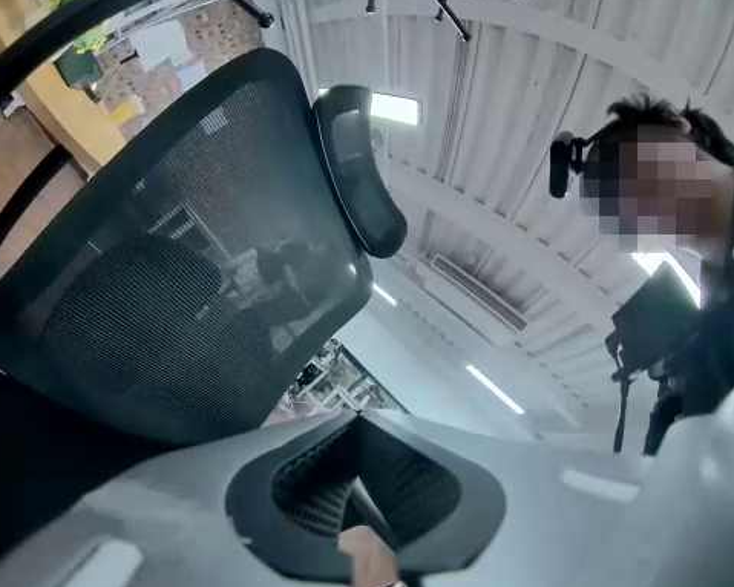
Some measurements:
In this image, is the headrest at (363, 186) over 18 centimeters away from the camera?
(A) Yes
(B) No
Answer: A
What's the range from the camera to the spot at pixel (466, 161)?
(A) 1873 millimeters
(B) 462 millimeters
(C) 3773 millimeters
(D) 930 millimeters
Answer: A
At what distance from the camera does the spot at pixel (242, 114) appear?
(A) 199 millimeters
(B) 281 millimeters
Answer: A
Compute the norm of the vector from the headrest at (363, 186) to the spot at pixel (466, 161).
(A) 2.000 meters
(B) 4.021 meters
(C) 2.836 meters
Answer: A
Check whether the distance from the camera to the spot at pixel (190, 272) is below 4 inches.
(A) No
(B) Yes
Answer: A
